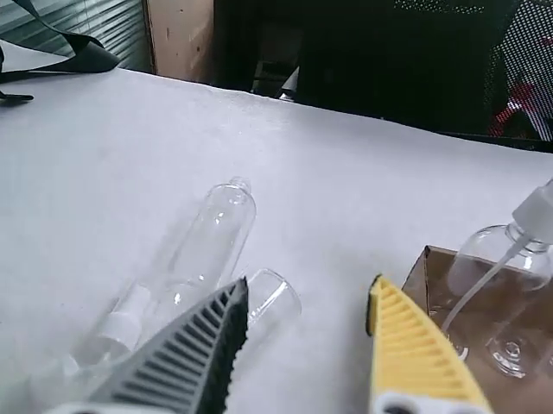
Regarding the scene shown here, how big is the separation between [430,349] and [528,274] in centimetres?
13.8

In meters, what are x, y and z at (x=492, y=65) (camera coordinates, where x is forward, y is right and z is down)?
(0.551, 0.301, -0.202)

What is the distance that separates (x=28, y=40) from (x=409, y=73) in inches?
21.48

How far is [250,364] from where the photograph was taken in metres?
0.230

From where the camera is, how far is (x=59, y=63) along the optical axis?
1.433ft

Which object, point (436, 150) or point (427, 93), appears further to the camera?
point (427, 93)

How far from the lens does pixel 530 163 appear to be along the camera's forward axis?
43.8 cm

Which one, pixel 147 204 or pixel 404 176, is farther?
pixel 404 176

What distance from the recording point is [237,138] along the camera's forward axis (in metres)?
0.401

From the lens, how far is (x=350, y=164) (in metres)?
0.393

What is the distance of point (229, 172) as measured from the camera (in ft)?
1.179

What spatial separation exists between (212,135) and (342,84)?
0.965 ft

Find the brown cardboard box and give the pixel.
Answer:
[445,276]

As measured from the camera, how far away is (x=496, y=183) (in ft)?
1.317

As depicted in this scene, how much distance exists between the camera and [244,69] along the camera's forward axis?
1.766m

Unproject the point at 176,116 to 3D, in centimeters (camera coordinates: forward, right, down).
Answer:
(41.6, -10.8, -9.7)

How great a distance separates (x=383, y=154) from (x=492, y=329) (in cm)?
21.2

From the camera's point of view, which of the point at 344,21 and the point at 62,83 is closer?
the point at 62,83
